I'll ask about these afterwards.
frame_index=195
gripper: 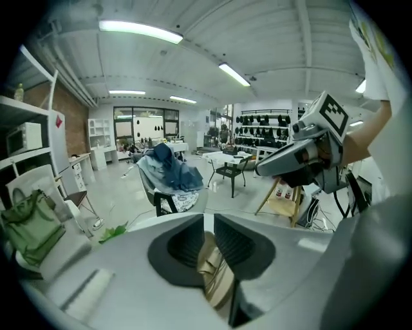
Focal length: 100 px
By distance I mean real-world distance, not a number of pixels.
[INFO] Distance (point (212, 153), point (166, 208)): 4.3 ft
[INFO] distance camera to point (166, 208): 1.9 ft
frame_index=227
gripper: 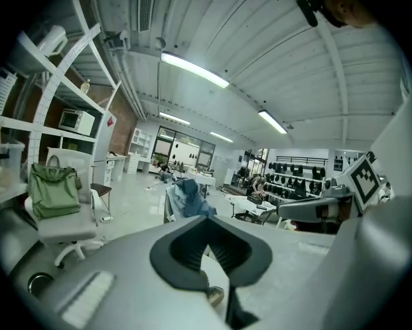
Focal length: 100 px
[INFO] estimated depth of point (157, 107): 11.1 ft
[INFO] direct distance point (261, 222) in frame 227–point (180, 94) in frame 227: 11.9 ft
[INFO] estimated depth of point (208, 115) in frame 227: 11.1 ft
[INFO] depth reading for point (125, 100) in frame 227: 7.7 ft
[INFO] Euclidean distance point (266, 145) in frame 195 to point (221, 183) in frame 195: 5.4 ft
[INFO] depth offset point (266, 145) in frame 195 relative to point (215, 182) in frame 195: 1.2 ft
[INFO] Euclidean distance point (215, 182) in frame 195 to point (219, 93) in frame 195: 11.6 ft
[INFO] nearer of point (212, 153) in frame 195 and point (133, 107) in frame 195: point (212, 153) in frame 195
